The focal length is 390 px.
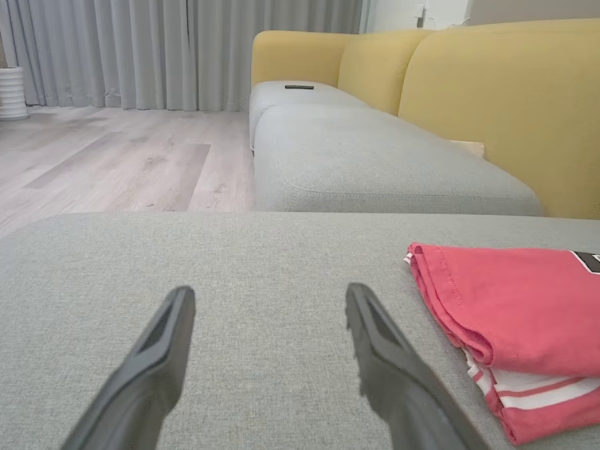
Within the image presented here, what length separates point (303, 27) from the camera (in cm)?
364.1

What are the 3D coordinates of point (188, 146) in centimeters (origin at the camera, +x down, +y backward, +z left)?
(-48.2, -241.4, 69.2)

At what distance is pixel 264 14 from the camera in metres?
3.552

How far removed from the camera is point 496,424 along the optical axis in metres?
0.237

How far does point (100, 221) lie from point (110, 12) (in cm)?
367.6

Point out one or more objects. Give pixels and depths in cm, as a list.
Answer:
- jersey (555, 334): 26.7 cm

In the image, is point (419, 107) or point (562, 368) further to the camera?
point (419, 107)

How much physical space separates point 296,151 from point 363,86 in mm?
1455

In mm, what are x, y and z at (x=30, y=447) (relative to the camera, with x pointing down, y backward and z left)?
(125, -193, 152)

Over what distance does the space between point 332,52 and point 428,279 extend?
2.811 metres

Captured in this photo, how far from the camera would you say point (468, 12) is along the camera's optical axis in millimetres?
1861

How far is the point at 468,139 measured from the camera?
120.5 centimetres

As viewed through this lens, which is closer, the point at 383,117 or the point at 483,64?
the point at 483,64

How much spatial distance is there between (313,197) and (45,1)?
12.448ft

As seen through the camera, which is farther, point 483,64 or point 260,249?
point 483,64

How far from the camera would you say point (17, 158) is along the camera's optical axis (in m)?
1.930

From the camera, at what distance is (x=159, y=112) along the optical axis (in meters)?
3.526

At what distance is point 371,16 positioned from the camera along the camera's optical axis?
3.315 meters
